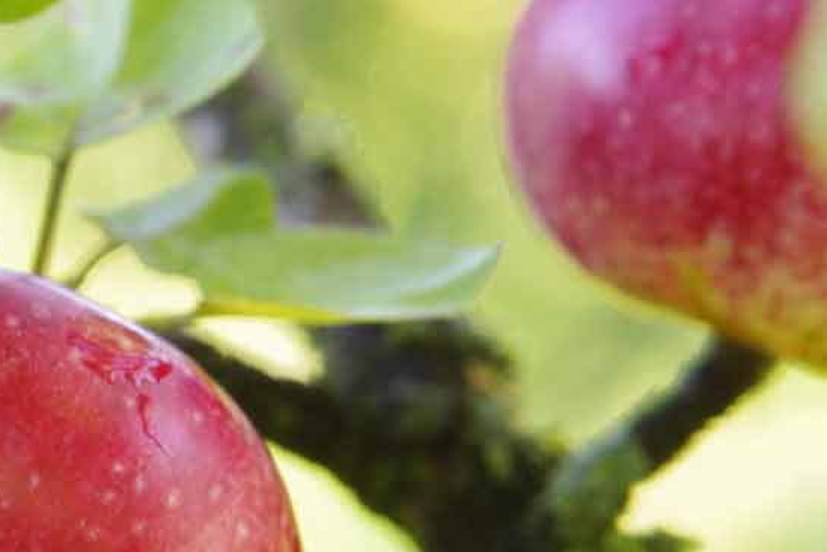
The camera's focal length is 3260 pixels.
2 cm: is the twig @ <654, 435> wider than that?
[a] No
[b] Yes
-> a
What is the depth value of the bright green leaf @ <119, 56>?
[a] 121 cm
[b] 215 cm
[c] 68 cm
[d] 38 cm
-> d
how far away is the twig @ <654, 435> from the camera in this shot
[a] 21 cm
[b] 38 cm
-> b
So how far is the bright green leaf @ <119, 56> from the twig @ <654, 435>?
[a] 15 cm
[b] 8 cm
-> b
